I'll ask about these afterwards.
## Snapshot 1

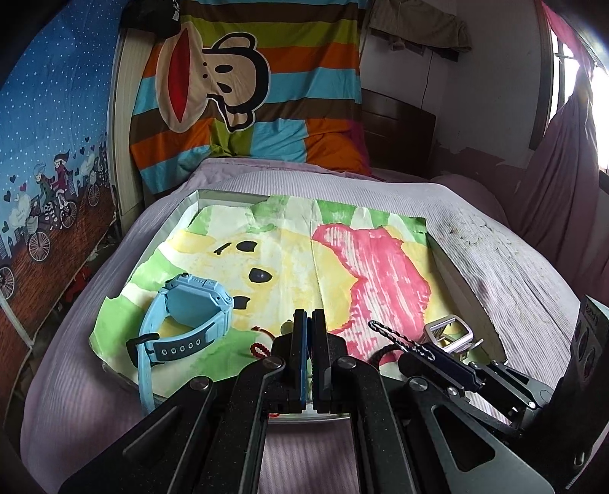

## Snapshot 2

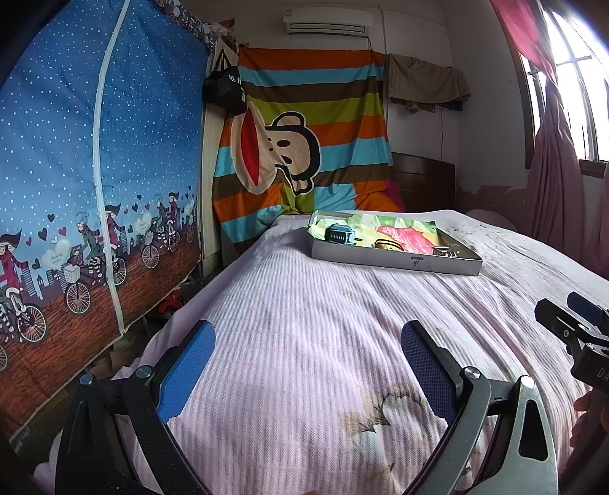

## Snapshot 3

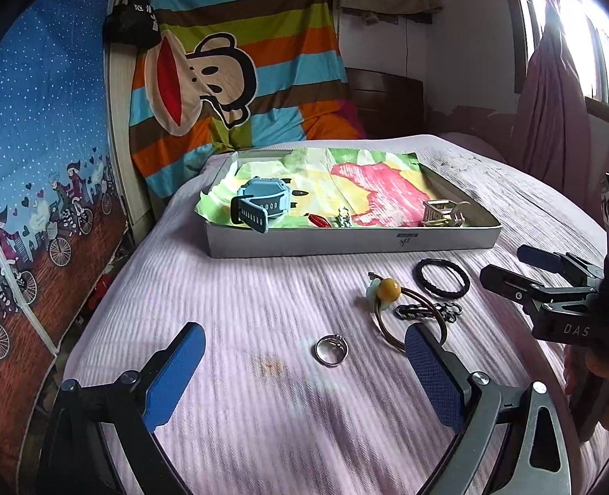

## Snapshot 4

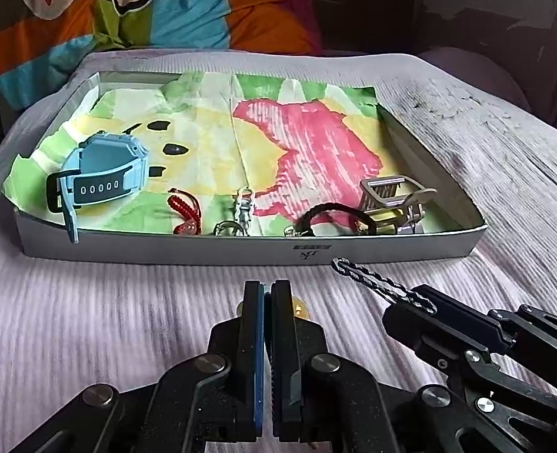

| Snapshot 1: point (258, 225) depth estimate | 28.1 centimetres. |
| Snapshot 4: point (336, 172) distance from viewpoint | 33.4 centimetres. |
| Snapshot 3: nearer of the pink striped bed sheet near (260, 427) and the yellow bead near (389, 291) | The pink striped bed sheet. |
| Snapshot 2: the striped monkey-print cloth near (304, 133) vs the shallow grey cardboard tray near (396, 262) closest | The shallow grey cardboard tray. |
